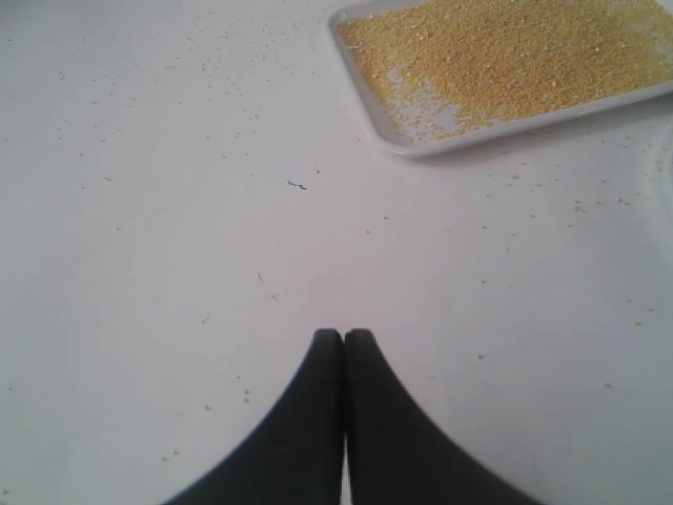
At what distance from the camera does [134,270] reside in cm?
28.4

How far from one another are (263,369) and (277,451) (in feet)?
0.563

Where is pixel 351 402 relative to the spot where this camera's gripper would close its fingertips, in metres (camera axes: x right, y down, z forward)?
(0.001, -0.003, -0.033)

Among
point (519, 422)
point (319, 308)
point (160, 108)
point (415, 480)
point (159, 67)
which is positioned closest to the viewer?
point (415, 480)

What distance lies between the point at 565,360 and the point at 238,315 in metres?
0.151

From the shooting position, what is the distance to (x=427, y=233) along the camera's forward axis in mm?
278

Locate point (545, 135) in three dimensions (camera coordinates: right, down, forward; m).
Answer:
(0.127, -0.057, 0.317)

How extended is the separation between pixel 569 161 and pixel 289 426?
0.273 metres

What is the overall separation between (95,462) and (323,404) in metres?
0.181

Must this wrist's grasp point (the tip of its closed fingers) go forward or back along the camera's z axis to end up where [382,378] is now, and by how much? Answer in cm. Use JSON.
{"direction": "back", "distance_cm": 2.7}

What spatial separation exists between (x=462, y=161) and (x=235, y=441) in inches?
7.82

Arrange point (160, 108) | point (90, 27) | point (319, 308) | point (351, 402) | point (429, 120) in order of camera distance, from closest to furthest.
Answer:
point (351, 402)
point (319, 308)
point (429, 120)
point (160, 108)
point (90, 27)

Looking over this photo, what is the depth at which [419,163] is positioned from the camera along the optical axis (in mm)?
315

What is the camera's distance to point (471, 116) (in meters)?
0.330

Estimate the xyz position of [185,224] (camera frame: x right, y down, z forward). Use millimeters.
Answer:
(-88, -2, 303)

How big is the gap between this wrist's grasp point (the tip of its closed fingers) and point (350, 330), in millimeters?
120

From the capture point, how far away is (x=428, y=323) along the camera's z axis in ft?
0.794

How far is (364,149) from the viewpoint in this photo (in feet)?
1.079

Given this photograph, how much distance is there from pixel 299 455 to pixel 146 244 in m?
0.249

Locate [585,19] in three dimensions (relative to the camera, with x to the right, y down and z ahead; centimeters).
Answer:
(18.2, -15.2, 38.1)

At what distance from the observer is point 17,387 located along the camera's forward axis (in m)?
0.246

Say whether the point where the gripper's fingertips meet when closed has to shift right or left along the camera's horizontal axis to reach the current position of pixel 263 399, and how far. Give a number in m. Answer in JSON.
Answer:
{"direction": "left", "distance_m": 0.033}

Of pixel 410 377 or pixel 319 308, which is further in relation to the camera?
pixel 319 308

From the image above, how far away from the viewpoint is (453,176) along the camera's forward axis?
304 millimetres

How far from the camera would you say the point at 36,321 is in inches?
10.63

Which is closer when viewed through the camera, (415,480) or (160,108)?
(415,480)

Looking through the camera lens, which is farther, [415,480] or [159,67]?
[159,67]
